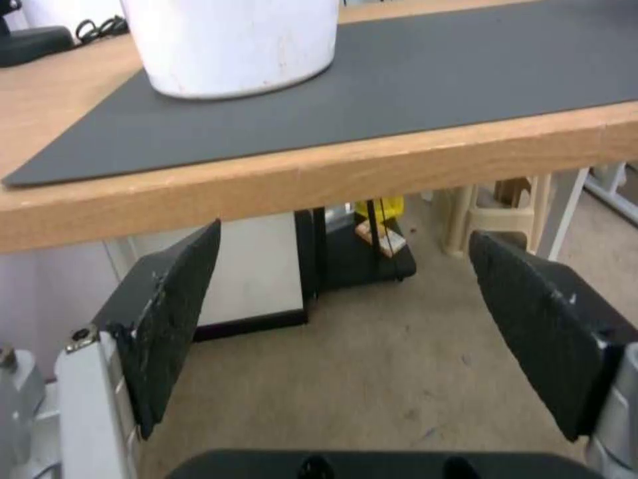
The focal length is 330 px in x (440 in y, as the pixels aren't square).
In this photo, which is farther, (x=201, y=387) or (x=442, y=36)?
(x=201, y=387)

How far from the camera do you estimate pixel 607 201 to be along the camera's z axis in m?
1.556

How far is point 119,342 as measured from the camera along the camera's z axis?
78 millimetres

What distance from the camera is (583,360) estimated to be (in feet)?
0.248

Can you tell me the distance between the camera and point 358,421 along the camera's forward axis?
2.990ft

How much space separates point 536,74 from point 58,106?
448mm

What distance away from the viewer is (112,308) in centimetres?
8.5

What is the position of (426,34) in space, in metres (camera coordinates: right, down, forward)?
(0.132, -0.189, 0.394)

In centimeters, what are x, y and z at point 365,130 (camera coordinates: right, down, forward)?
(3.1, -5.6, 21.7)

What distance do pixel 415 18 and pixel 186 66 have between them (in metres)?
0.356

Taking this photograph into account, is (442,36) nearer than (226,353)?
Yes

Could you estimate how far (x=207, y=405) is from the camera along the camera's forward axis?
3.239 ft

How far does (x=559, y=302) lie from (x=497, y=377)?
104.6 centimetres

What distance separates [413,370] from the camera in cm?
100.5

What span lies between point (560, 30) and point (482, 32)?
78 millimetres

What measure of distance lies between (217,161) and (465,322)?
1.106 metres

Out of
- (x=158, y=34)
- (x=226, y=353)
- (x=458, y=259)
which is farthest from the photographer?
(x=458, y=259)

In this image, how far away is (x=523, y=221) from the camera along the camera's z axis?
1.271 meters

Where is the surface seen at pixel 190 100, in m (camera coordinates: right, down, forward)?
(-0.116, -0.096, 0.293)

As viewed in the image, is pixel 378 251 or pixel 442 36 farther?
pixel 378 251

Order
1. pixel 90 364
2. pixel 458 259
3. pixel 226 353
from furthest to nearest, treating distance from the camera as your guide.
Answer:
pixel 458 259 → pixel 226 353 → pixel 90 364

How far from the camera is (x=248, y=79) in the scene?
10.82 inches

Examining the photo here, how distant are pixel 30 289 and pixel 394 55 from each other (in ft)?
3.845
